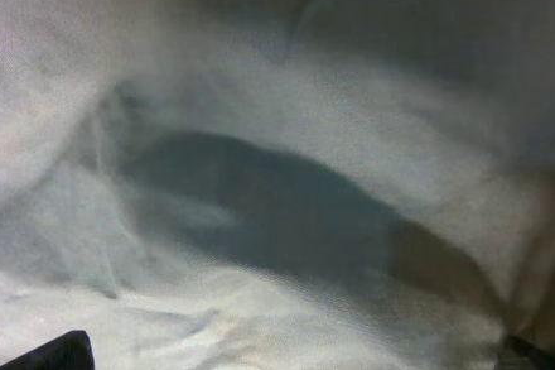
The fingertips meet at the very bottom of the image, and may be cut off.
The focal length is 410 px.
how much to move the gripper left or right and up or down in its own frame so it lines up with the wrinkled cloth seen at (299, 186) Right: 0.1 in, up: 1.2 in.
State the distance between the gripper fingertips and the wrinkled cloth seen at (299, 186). 1.9 in.
